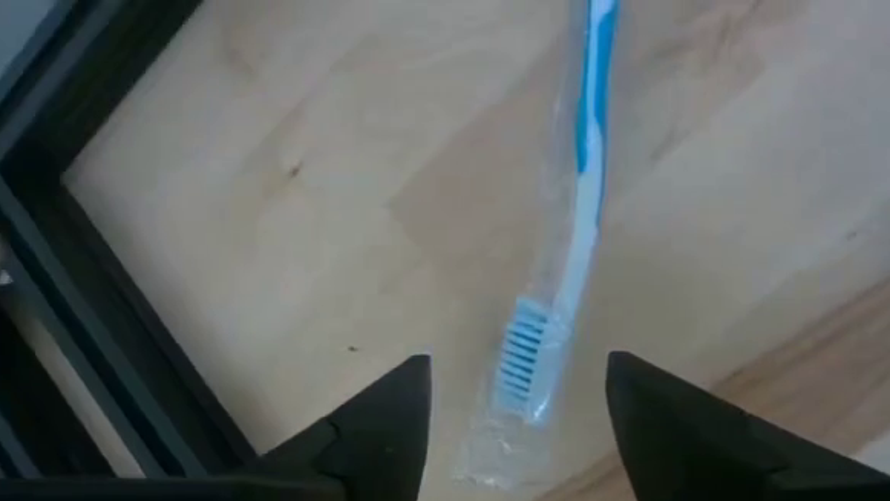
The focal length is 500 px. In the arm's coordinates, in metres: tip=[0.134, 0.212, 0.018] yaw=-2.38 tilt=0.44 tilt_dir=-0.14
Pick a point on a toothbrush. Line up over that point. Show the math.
Toothbrush: pixel (543, 322)
Going straight down, the gripper lands at: (547, 347)
Offset right in the picture: about -0.002 m
Offset up in the picture: about 0.007 m
Picture right, in the arm's axes = (cos(yaw), sin(yaw)) = (cos(-2.38), sin(-2.38)) = (-0.724, -0.690)
Picture up, in the arm's axes = (-sin(yaw), cos(yaw)) = (0.690, -0.724)
Move = offset right * picture right + offset up * picture up = -0.002 * (-0.724, -0.690) + 0.007 * (0.690, -0.724) = (0.006, -0.004) m
Target = tip + move = (0.134, 0.212) + (0.006, -0.004) = (0.140, 0.208) m
Length of the move = sqrt(0.006^2 + (-0.004)^2) = 0.007 m
Lined up already (within 0.02 m)? 0.007 < 0.02, so yes
